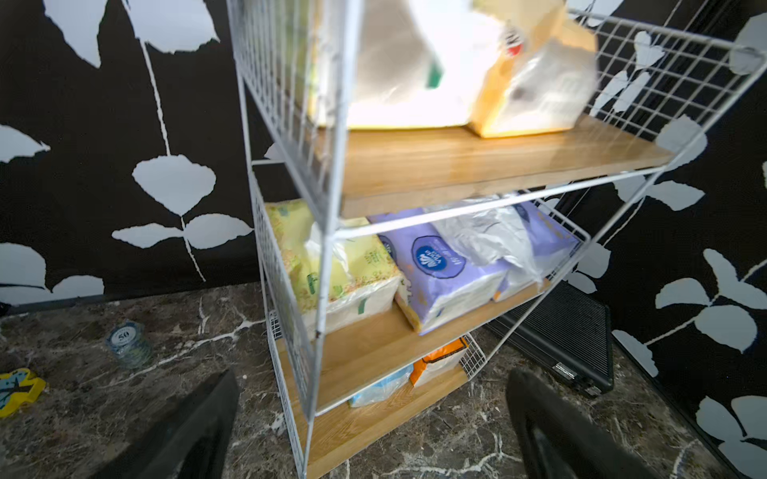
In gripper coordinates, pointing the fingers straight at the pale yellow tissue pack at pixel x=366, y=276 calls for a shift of 0.009 metres to the left and 0.041 metres down.
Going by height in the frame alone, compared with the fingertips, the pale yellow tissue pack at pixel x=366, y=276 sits higher.
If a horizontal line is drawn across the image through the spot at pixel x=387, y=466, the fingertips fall above it.
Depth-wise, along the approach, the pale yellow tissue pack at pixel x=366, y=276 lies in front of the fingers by 0.119 metres.
